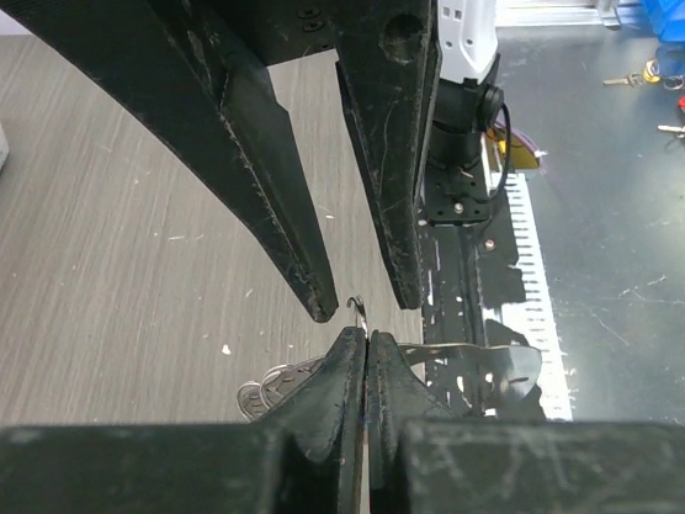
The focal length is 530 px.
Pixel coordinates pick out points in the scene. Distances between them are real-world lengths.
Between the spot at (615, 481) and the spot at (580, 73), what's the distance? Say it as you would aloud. seven hundred seventy-nine millimetres
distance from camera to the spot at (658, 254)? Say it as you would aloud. five hundred thirty-nine millimetres
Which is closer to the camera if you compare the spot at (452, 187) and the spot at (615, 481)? the spot at (615, 481)
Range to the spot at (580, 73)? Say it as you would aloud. seven hundred millimetres
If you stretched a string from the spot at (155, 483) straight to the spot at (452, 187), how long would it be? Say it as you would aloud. five hundred eighty-four millimetres
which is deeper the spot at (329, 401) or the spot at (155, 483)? the spot at (329, 401)
